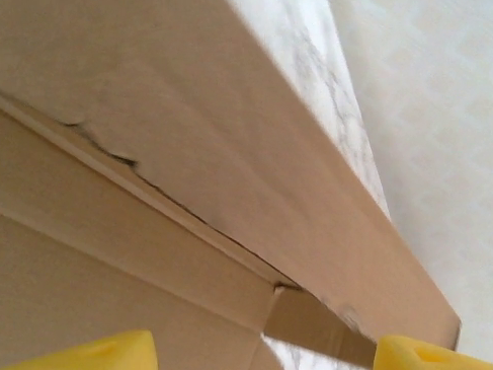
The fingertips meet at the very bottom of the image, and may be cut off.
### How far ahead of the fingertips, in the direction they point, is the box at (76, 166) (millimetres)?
142

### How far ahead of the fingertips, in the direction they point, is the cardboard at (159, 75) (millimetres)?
17

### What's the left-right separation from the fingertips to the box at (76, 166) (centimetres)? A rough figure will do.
11 to the left

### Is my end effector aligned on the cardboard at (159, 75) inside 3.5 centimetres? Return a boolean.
False

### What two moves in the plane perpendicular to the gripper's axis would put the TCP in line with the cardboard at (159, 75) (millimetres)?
22 to the left; 61 up

